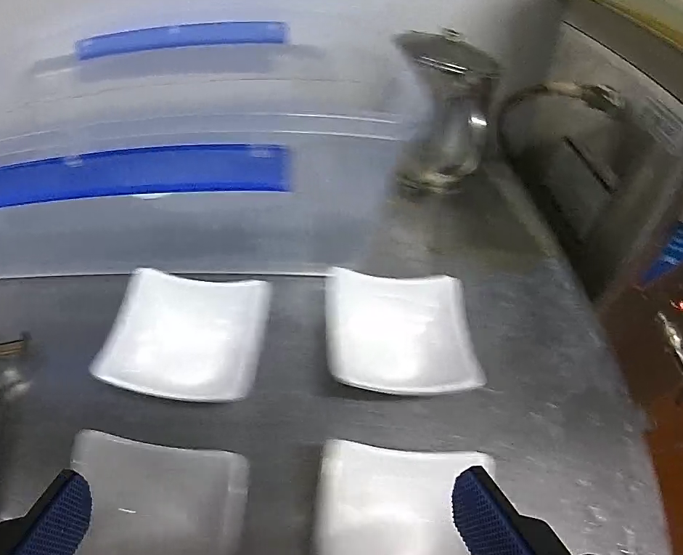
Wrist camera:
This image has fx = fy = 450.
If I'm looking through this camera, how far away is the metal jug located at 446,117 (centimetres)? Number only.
37.0
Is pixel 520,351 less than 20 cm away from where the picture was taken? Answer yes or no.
No.
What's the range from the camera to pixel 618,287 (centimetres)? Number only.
38.6
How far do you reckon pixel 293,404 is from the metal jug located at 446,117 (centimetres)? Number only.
27.3
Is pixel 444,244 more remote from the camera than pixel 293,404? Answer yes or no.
Yes.
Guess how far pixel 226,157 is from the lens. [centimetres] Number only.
23.3
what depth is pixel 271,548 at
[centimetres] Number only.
19.0
